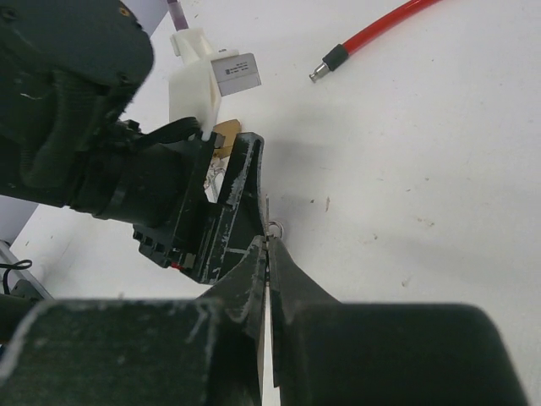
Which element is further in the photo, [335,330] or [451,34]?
[451,34]

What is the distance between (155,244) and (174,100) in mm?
104

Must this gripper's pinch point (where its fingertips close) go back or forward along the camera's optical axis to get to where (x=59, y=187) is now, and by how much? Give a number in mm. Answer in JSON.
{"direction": "forward", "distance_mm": 22}

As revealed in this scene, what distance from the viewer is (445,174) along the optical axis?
10.19 inches

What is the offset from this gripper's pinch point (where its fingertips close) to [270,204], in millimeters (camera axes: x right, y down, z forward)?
(1, -19, 188)

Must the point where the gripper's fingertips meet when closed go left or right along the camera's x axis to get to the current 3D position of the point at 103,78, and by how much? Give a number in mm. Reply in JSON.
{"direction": "left", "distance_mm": 62}

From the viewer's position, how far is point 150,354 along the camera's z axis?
31 millimetres

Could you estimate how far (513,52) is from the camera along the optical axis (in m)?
0.276

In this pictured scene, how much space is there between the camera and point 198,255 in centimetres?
20.8

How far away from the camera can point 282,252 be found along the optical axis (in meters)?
0.122

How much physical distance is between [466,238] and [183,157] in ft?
0.669

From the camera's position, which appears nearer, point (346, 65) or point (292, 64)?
point (346, 65)

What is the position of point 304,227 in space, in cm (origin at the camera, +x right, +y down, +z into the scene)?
(3.0, 2.0, 30.4)

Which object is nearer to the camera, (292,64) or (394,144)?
(394,144)

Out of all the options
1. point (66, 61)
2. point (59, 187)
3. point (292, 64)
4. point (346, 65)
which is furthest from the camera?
point (292, 64)

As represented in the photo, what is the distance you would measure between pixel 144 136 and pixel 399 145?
212 millimetres

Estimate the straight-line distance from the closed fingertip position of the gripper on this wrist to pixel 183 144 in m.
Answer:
0.108

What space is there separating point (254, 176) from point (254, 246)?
94 mm

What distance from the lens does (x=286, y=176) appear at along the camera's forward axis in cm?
34.5

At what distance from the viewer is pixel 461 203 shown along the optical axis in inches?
9.56

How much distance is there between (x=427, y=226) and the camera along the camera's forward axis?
9.77 inches

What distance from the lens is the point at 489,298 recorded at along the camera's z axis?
20.8 centimetres

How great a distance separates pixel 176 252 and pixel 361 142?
0.203 m

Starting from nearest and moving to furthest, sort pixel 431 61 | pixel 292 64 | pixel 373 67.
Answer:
pixel 431 61 → pixel 373 67 → pixel 292 64

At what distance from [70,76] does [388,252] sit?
0.228 metres

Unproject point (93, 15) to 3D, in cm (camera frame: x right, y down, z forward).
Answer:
(-7.0, -7.4, 12.8)

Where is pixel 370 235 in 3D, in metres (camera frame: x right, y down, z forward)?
(0.081, 0.025, 0.268)
